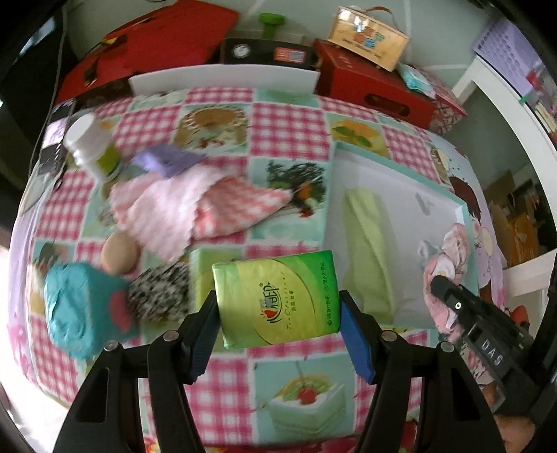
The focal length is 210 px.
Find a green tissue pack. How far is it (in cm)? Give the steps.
Location: (283, 299)
Edge pixels: (218, 307), (338, 292)
Span in pixels = √((338 − 218)² + (307 − 292)²) = 121 px
True span ≈ 6.1 cm
Distance from the camera = focal length × true span ÷ span in pixels = 210 × 6.1 ÷ 121 = 10.6 cm
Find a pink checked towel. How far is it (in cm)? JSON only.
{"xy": [204, 202], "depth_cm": 20.5}
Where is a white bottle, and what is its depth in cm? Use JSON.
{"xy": [105, 154], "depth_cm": 19.4}
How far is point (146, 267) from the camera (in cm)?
20.9
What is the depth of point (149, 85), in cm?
30.5
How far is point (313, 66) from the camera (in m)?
0.330
